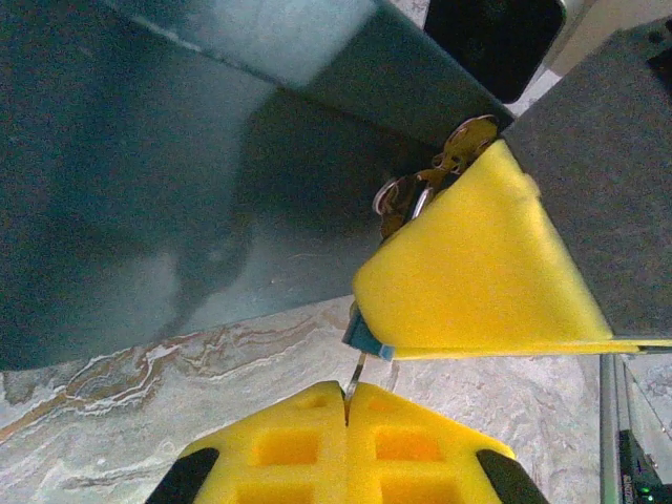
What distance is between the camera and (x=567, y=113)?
61mm

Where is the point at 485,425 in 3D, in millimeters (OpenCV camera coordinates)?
(87, 104, 246)

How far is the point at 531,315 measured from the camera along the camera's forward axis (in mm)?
64

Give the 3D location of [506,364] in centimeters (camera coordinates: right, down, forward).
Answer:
(12.4, 8.4, 30.8)

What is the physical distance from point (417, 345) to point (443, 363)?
0.177 meters

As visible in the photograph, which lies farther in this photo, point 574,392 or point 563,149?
point 574,392

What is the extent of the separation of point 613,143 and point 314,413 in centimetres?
6.5

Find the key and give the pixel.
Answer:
[356,378]

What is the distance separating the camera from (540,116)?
0.064 metres

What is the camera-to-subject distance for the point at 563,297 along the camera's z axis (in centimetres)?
6.1

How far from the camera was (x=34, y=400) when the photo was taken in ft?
0.323

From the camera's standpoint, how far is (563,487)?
28.2cm

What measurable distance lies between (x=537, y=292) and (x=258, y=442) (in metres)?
0.051

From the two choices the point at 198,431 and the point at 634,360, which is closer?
the point at 198,431

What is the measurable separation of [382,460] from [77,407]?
83 mm

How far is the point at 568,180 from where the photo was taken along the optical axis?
6.2cm

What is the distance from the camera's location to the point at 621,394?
1.705ft

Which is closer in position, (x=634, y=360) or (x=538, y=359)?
(x=538, y=359)
